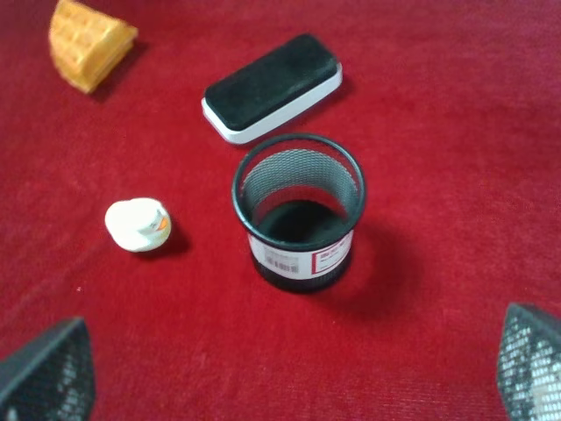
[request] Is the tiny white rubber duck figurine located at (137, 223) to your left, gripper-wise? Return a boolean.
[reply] True
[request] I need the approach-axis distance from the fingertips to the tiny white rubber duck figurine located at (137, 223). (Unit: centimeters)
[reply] Roughly 27.6 cm.
